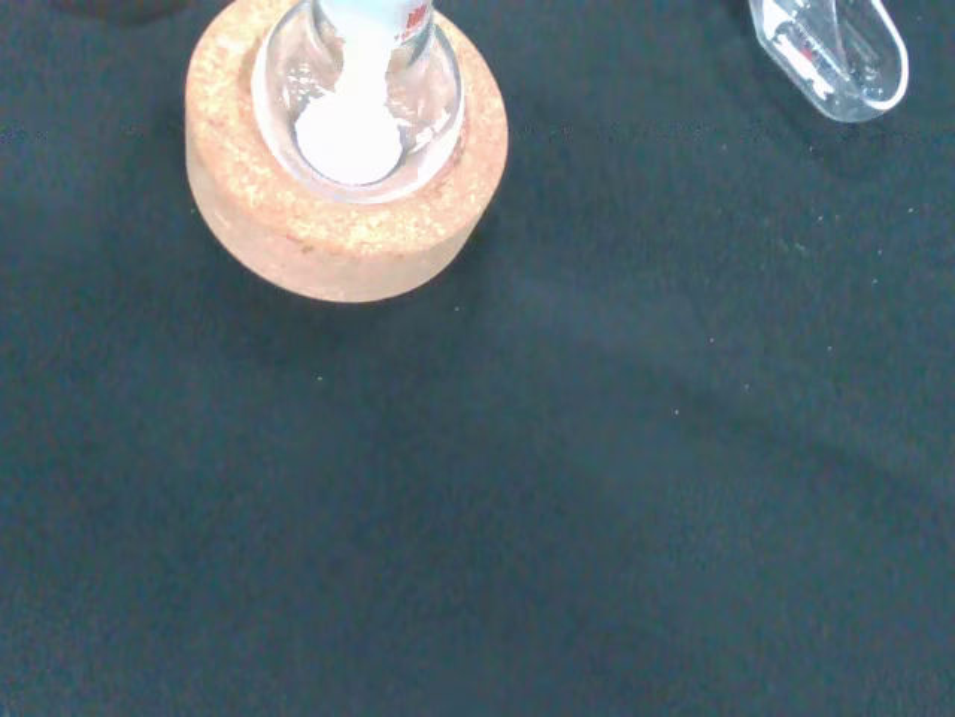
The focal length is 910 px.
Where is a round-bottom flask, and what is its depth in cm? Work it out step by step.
Location: (355, 78)
Opposite edges: (254, 101), (463, 101)
Size in the image = 463 − 254 = 209 px
Real size ≈ 4.9 cm
Distance from the camera = focal length × real size / size in the image = 910 × 4.9 / 209 = 21.3 cm
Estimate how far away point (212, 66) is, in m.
0.213
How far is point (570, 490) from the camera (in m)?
0.240
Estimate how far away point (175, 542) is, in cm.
20.6
